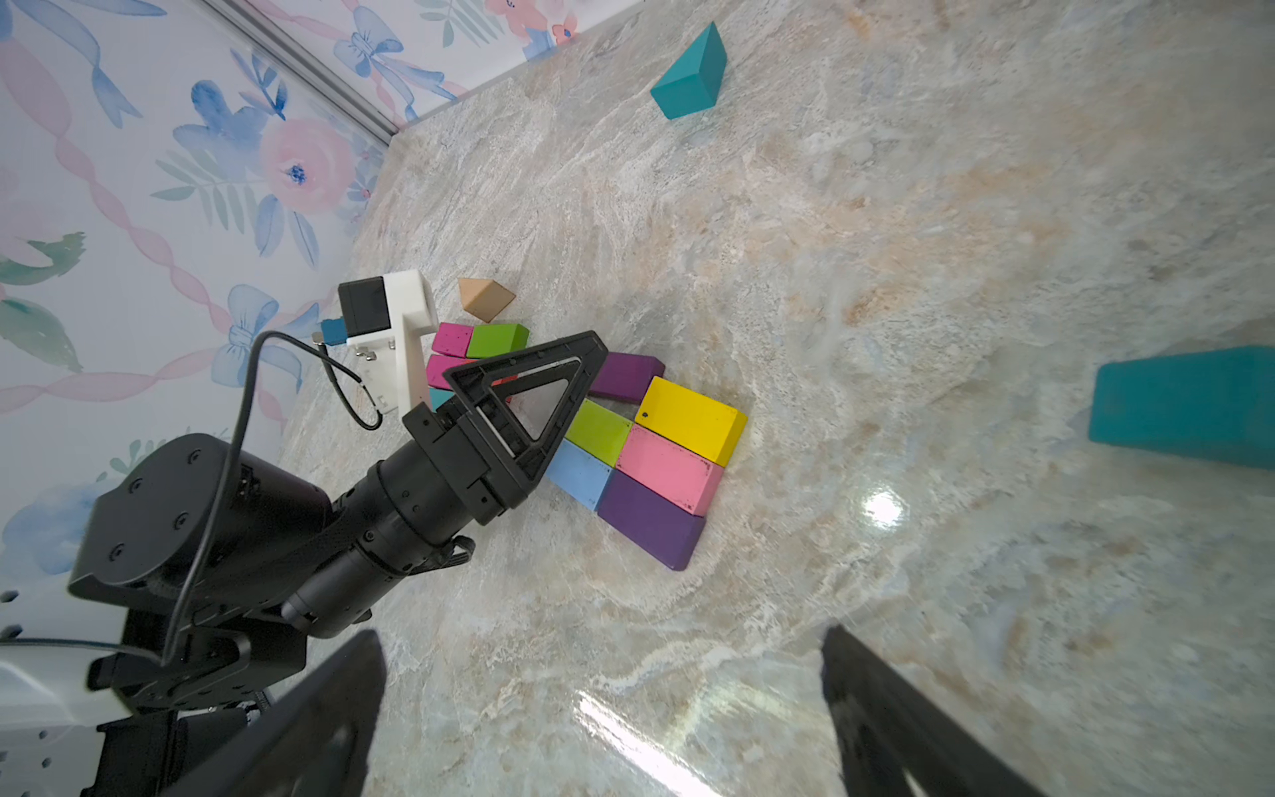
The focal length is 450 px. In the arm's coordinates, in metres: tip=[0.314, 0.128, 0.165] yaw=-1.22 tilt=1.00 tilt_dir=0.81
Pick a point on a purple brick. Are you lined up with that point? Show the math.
Purple brick: at (657, 524)
Where the gripper would land if lowered vertically: (794, 623)
Gap right in the picture ~ -0.065 m
Gap up in the picture ~ 0.046 m
Picture right, in the arm's axes = (cos(yaw), sin(yaw)) = (cos(-1.22), sin(-1.22)) = (0.344, -0.939)
Picture up, in the arm's axes = (-sin(yaw), cos(yaw)) = (0.939, 0.344)
Move = gap right * picture right + gap up * picture up = -0.065 * (0.344, -0.939) + 0.046 * (0.939, 0.344) = (0.021, 0.077) m
Target = tip + move = (0.314, 0.128) + (0.021, 0.077) = (0.335, 0.205) m
Distance to move = sqrt(0.021**2 + 0.077**2) = 0.080 m
Lined up (within 0.02 m)? 0.080 >= 0.02, so no
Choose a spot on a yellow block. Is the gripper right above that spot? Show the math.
Yellow block: at (684, 416)
Where the gripper would land if lowered vertically: (794, 623)
Gap right in the picture ~ -0.045 m
Gap up in the picture ~ 0.102 m
Picture right, in the arm's axes = (cos(yaw), sin(yaw)) = (cos(-1.22), sin(-1.22)) = (0.344, -0.939)
Picture up, in the arm's axes = (-sin(yaw), cos(yaw)) = (0.939, 0.344)
Move = gap right * picture right + gap up * picture up = -0.045 * (0.344, -0.939) + 0.102 * (0.939, 0.344) = (0.080, 0.077) m
Target = tip + move = (0.314, 0.128) + (0.080, 0.077) = (0.394, 0.205) m
Distance to move = sqrt(0.080**2 + 0.077**2) = 0.111 m
Lined up (within 0.02 m)? 0.111 >= 0.02, so no
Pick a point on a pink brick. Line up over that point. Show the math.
Pink brick: at (670, 469)
Where the gripper would land if lowered vertically: (794, 623)
Gap right in the picture ~ -0.056 m
Gap up in the picture ~ 0.075 m
Picture right, in the arm's axes = (cos(yaw), sin(yaw)) = (cos(-1.22), sin(-1.22)) = (0.344, -0.939)
Picture up, in the arm's axes = (-sin(yaw), cos(yaw)) = (0.939, 0.344)
Move = gap right * picture right + gap up * picture up = -0.056 * (0.344, -0.939) + 0.075 * (0.939, 0.344) = (0.051, 0.078) m
Target = tip + move = (0.314, 0.128) + (0.051, 0.078) = (0.365, 0.206) m
Distance to move = sqrt(0.051**2 + 0.078**2) = 0.093 m
Lined up before the move (within 0.02 m)? 0.093 >= 0.02, so no
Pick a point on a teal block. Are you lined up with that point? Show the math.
Teal block: at (688, 87)
Where the gripper would land if lowered vertically: (794, 623)
Gap right in the picture ~ -0.020 m
Gap up in the picture ~ 0.331 m
Picture right, in the arm's axes = (cos(yaw), sin(yaw)) = (cos(-1.22), sin(-1.22)) = (0.344, -0.939)
Picture up, in the arm's axes = (-sin(yaw), cos(yaw)) = (0.939, 0.344)
Move = gap right * picture right + gap up * picture up = -0.020 * (0.344, -0.939) + 0.331 * (0.939, 0.344) = (0.304, 0.133) m
Target = tip + move = (0.314, 0.128) + (0.304, 0.133) = (0.618, 0.261) m
Distance to move = sqrt(0.304**2 + 0.133**2) = 0.332 m
Lined up (within 0.02 m)? 0.332 >= 0.02, so no
